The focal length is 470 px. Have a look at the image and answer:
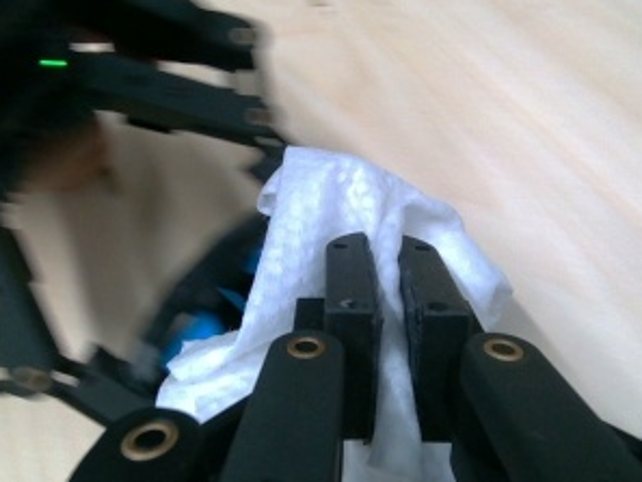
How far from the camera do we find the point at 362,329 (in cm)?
7.1

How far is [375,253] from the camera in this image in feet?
0.30

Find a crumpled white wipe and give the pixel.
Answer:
(327,210)

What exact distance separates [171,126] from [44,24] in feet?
0.12

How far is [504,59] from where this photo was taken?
18.7 cm

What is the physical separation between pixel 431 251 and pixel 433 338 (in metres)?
0.02

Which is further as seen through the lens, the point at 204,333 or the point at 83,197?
the point at 83,197

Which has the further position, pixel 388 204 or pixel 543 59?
pixel 543 59

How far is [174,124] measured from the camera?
0.13 meters

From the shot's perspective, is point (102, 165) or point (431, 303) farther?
point (102, 165)

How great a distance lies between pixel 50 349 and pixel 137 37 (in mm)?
87

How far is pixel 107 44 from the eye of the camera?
0.436ft

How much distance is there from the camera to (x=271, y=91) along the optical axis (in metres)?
0.21

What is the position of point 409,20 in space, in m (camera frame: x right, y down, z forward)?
(0.040, -0.099, 0.210)

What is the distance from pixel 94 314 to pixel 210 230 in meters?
0.05

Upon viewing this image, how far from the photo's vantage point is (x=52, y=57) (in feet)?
0.38

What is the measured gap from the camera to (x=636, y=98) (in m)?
0.17

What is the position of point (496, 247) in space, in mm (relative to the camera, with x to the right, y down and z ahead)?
(57, 2, 152)
